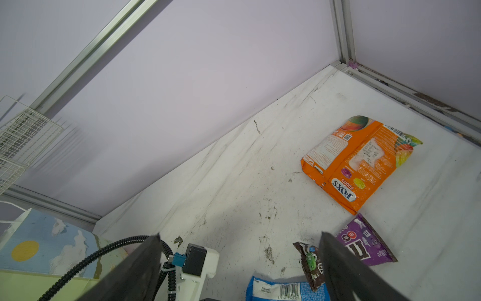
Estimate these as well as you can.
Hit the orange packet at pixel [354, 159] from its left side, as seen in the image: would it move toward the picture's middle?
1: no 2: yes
1
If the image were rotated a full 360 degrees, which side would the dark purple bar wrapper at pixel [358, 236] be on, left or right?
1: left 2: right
2
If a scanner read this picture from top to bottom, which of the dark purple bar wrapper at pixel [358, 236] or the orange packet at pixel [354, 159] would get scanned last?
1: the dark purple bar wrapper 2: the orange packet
1
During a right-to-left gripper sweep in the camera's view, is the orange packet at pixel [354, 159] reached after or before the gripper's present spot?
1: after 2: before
2
